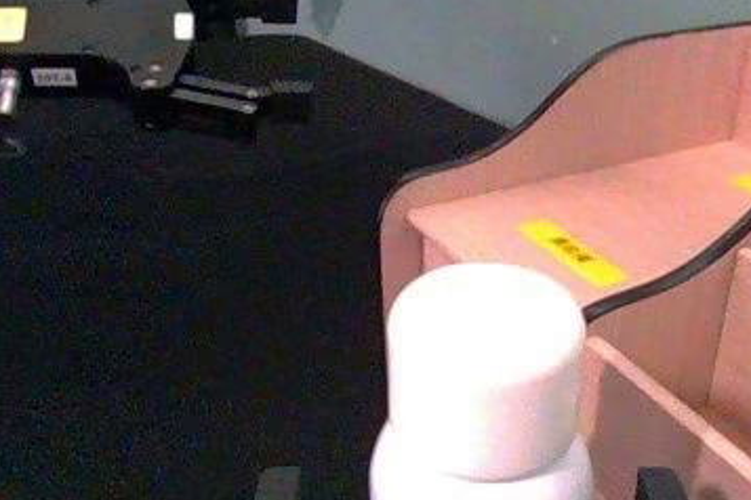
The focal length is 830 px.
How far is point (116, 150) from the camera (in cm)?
60.3
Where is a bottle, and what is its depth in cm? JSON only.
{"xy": [480, 467], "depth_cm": 14.3}
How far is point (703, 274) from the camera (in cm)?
24.8
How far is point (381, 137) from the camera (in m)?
0.630
